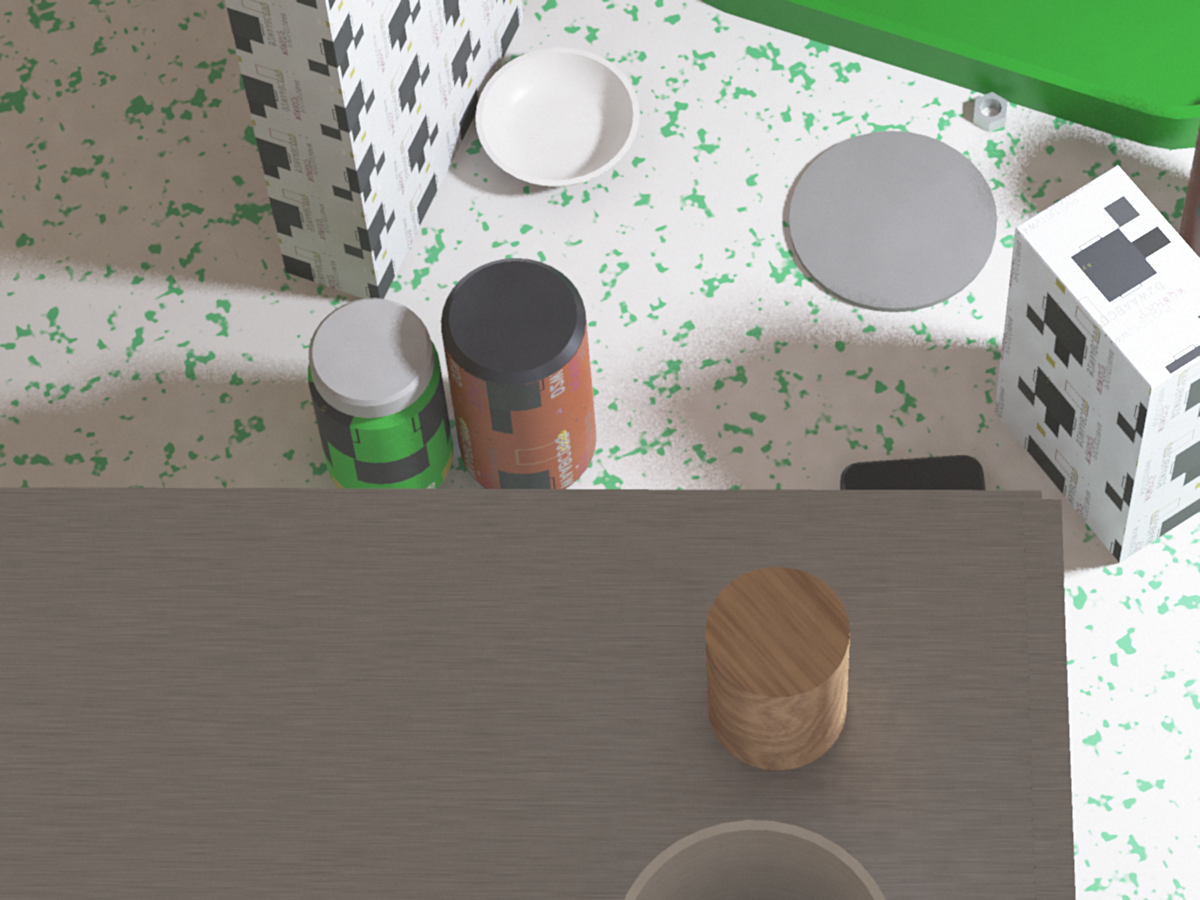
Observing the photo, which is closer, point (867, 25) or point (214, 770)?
point (214, 770)

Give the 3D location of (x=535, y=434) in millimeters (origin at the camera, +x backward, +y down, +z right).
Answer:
(-1738, -7, -30)

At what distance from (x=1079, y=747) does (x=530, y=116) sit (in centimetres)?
42.9

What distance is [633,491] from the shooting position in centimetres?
125.3

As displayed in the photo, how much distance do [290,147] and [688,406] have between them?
9.12 inches

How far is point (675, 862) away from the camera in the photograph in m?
1.11

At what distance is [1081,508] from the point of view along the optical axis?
5.829 feet

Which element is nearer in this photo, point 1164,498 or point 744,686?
point 744,686

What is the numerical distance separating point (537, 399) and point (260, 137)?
7.18 inches

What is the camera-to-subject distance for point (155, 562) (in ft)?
4.09

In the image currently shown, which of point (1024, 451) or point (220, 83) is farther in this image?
point (220, 83)

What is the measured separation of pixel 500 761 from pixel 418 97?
0.65 m

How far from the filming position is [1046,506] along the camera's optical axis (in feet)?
4.08

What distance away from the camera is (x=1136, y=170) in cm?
187.2

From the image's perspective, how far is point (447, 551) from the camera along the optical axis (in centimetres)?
124.5

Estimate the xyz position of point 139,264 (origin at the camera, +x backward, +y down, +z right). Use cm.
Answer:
(-186.9, -9.2, -22.8)

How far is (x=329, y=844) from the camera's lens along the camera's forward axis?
1199mm
